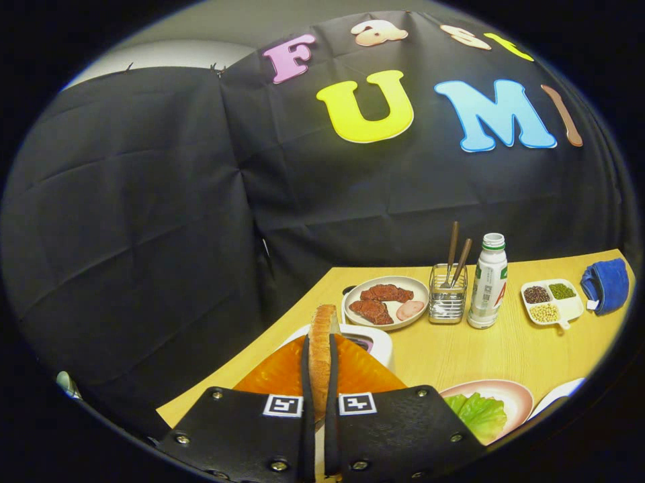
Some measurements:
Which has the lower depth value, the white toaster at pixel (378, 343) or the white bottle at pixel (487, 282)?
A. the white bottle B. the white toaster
B.
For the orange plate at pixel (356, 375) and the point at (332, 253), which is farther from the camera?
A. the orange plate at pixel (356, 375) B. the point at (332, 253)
B.
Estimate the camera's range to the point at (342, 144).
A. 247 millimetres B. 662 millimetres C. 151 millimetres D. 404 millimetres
B.
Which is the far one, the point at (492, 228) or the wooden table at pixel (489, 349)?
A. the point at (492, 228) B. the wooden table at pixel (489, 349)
A.
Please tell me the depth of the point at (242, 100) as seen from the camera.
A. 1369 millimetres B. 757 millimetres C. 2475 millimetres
B.
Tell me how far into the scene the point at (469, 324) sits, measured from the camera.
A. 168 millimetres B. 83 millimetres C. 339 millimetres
C.
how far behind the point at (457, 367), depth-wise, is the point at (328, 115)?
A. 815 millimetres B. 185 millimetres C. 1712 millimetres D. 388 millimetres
D.
